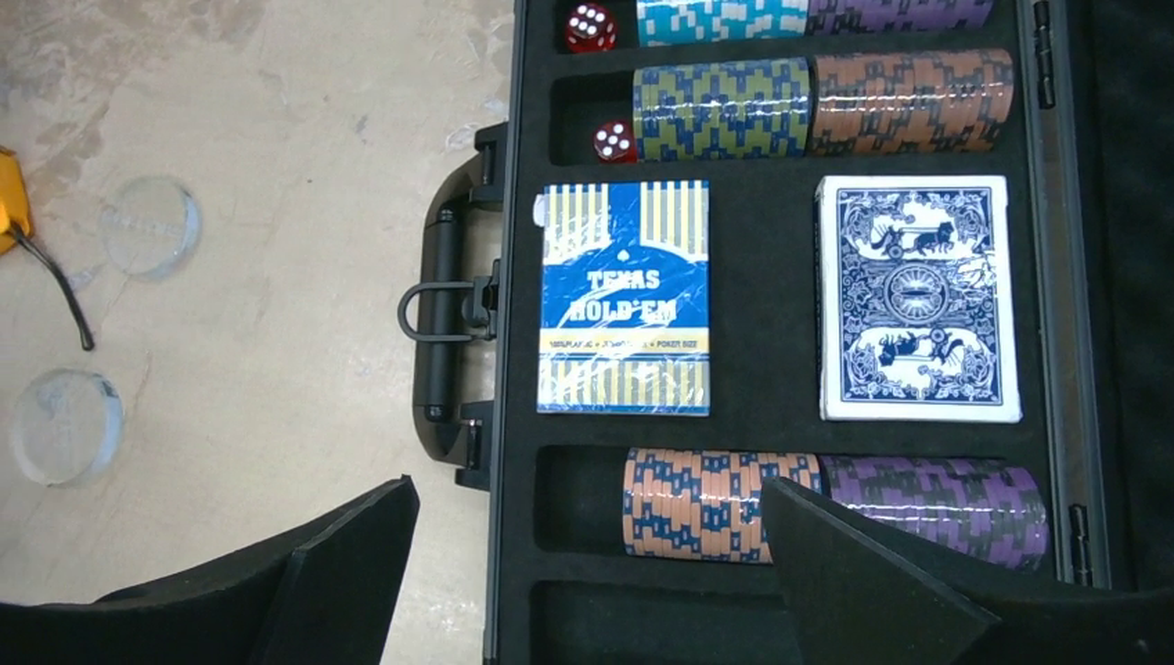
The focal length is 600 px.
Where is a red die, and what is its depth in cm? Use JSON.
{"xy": [589, 42], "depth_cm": 26.9}
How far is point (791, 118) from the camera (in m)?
0.23
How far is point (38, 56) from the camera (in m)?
0.38
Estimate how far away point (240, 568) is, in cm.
8.2
